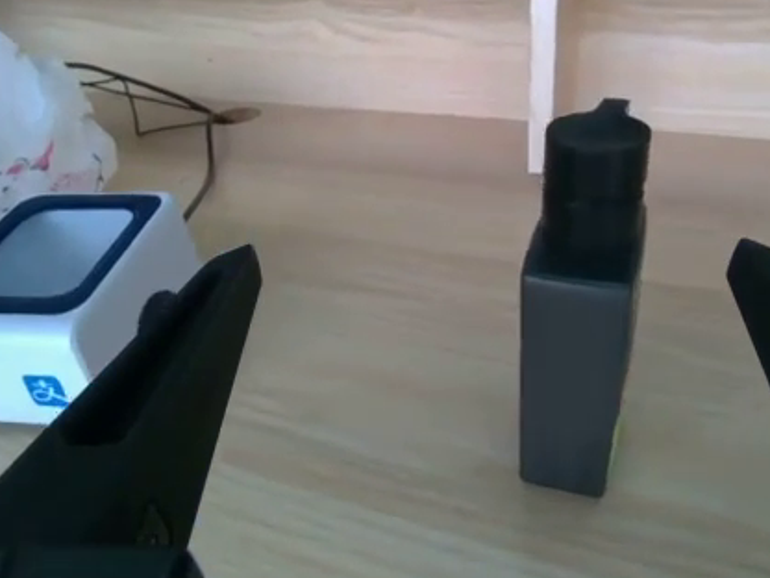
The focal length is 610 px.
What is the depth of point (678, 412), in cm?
26.6
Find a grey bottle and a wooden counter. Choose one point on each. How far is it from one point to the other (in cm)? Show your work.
Grey bottle: pixel (583, 371), depth ≈ 19.9 cm
Wooden counter: pixel (384, 415), depth ≈ 28.0 cm
Gap in the image plane ≈ 8.2 cm
Depth gap = 28.0 − 19.9 = 8.1 cm
Distance = √(gap in the image plane² + depth gap²) = √(8.2² + 8.1²) = 11.5 cm
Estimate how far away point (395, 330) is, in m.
0.326
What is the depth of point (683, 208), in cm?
39.1
